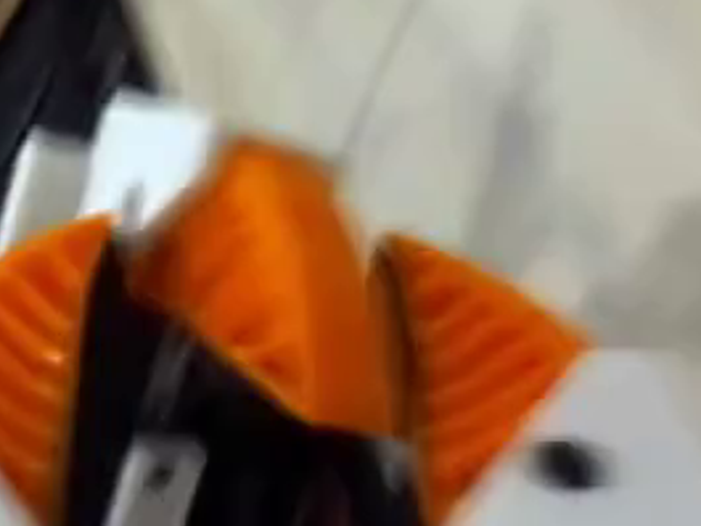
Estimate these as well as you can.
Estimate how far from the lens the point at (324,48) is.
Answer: 18.9 in
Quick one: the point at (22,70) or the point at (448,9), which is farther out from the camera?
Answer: the point at (22,70)
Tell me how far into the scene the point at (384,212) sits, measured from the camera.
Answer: 16.7 in
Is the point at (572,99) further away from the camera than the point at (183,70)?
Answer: no
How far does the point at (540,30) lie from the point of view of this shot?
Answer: 13.8 in
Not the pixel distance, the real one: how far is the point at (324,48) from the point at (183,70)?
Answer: 7.4 in
